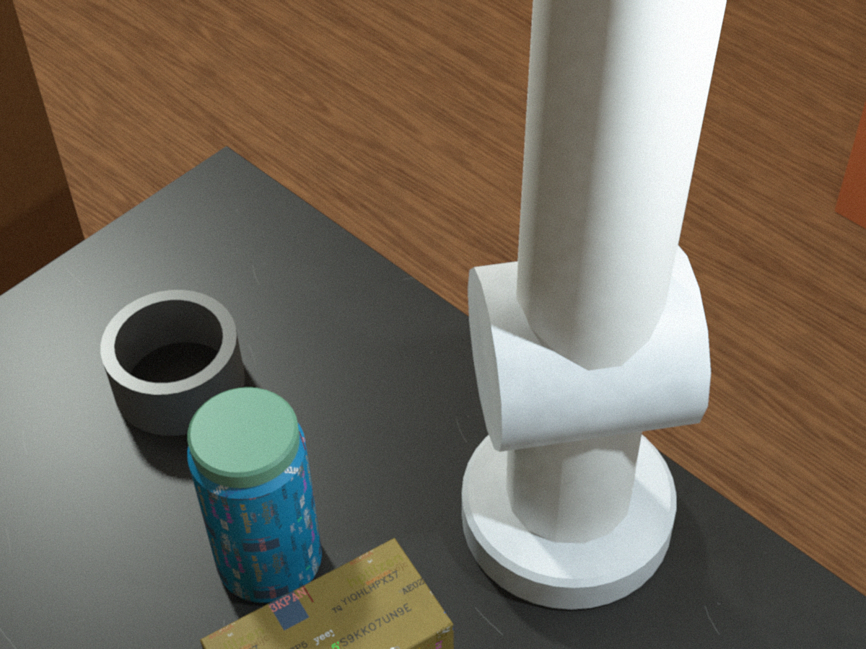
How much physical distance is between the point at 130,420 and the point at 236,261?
167 millimetres

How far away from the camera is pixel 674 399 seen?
0.765 metres

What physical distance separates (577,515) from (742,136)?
1.817 meters

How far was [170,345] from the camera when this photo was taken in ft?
3.425

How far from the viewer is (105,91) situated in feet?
8.759

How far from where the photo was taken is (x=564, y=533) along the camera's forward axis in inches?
34.63

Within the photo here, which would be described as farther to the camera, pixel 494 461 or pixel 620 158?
pixel 494 461

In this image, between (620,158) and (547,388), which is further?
(547,388)

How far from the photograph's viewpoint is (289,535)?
0.851 meters

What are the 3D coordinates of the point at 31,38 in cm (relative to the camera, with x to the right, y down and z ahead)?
(-79.2, -56.4, 277.7)

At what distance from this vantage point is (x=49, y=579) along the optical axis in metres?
0.918

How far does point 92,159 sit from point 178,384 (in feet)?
5.536

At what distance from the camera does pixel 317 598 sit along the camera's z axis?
32.50 inches

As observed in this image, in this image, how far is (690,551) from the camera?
0.923m

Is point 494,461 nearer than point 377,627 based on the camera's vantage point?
No

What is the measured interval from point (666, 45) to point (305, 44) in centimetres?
224.8

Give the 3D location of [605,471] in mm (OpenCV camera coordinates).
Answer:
(102, 87, 832)
